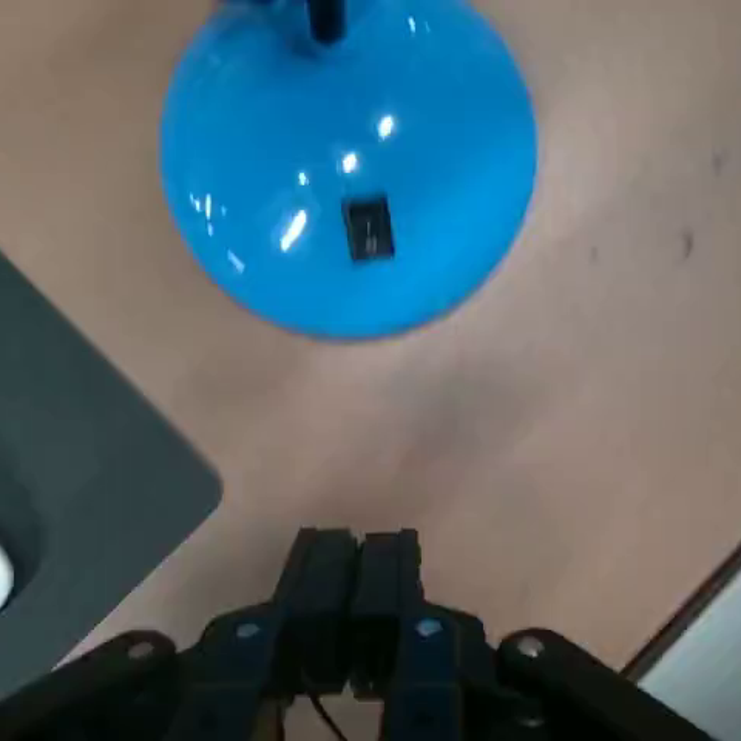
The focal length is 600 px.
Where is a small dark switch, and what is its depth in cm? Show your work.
Position in the image: (369, 229)
Endpoints: (363, 197), (373, 260)
Apparent size = sqrt((373 - 363)^2 + (260 - 197)^2) = 64 px
Actual size: about 2.2 cm
Distance from the camera = focal length * actual size / apparent size = 600 * 2.2 / 64 = 20.6 cm
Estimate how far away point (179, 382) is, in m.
0.225
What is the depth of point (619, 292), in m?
0.229
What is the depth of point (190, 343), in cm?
22.5
